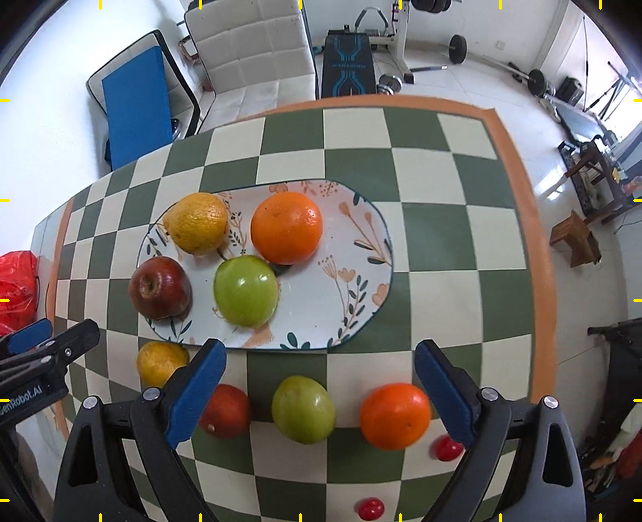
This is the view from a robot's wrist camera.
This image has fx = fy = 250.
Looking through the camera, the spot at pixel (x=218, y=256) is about 247 mm away.
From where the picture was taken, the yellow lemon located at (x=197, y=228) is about 196 mm away.
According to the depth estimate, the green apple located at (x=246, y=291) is 190 mm from the camera.
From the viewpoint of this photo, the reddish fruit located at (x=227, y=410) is 177 mm away.
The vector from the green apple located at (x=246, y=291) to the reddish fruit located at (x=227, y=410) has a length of 105 mm.
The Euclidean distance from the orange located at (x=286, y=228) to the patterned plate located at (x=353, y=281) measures 79 mm.
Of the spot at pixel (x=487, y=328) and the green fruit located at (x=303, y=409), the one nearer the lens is the green fruit located at (x=303, y=409).
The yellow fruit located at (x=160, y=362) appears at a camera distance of 189 mm.
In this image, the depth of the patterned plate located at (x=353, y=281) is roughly 224 mm.
